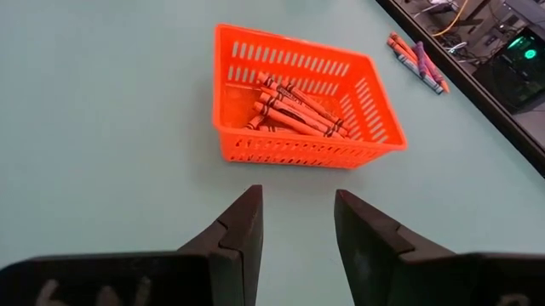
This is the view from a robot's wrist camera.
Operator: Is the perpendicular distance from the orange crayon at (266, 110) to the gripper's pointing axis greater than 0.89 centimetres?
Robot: Yep
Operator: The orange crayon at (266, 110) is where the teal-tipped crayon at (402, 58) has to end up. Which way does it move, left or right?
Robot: Left
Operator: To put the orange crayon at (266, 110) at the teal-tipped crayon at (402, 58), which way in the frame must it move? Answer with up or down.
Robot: Up
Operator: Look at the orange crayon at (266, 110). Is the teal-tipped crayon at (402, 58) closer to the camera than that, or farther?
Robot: Farther
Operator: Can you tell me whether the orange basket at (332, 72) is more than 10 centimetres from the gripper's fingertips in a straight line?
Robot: Yep
